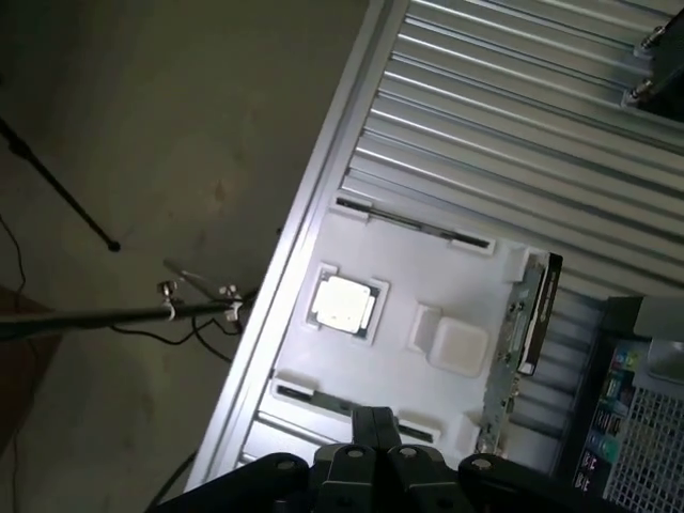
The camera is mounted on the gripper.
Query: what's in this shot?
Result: A robot's view down onto a ribbed metal table with a pale parts tray holding computer components, and part of a computer build off to the right.
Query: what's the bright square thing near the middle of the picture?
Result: a processor chip
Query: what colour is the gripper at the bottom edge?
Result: The gripper is black.
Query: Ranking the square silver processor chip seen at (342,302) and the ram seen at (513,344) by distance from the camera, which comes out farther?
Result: square silver processor chip
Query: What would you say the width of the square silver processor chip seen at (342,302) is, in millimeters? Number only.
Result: 51
